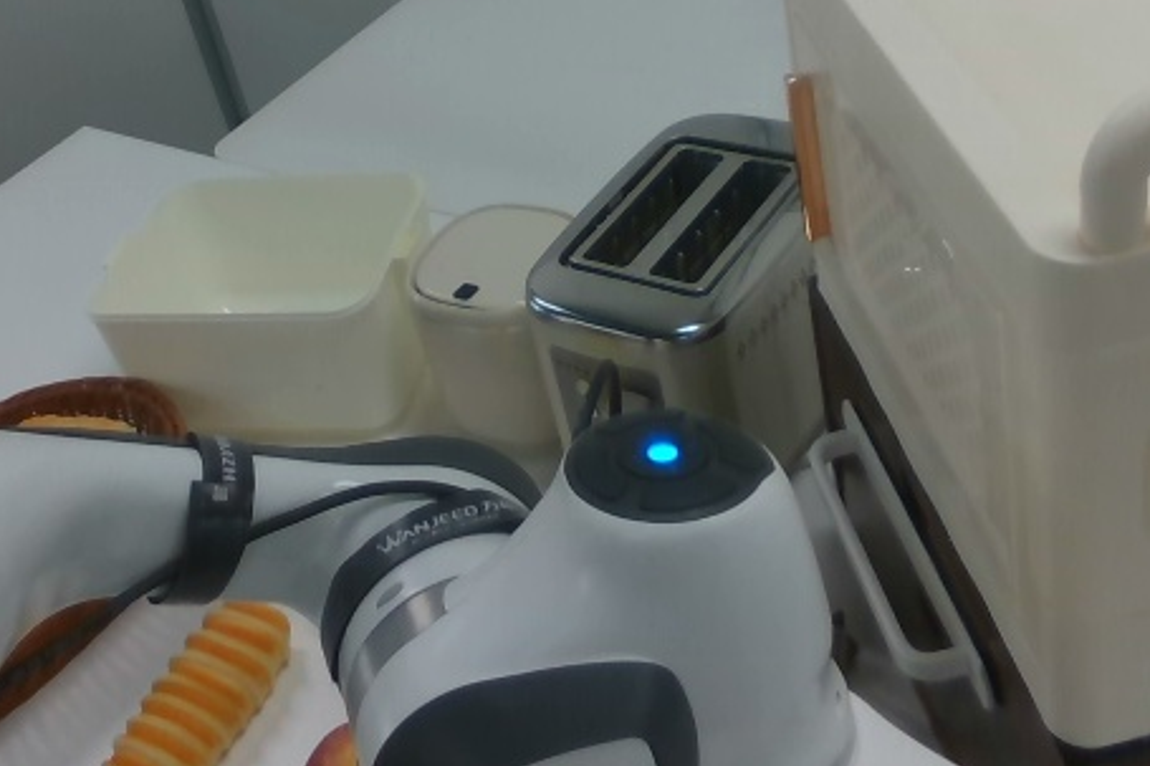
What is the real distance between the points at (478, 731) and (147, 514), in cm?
14.8
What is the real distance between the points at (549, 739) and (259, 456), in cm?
16.5
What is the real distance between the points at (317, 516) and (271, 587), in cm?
3.5
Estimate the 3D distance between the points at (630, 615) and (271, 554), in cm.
15.6
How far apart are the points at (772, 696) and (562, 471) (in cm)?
10.4
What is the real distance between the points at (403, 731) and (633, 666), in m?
0.079
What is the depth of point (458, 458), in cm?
61.8
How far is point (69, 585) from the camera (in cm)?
54.8
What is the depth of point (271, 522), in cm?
58.7
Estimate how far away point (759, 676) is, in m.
0.519
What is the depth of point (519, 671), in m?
0.506
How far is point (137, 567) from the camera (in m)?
0.571
